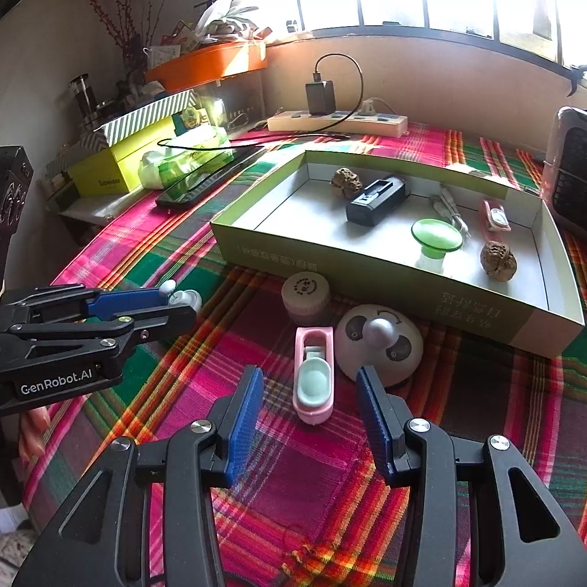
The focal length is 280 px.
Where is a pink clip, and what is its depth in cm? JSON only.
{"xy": [312, 400], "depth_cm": 10.8}
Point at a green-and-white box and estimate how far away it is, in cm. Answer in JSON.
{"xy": [287, 225], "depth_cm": 22.5}
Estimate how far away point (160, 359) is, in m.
0.16
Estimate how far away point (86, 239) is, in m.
0.70
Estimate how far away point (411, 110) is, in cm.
44.4
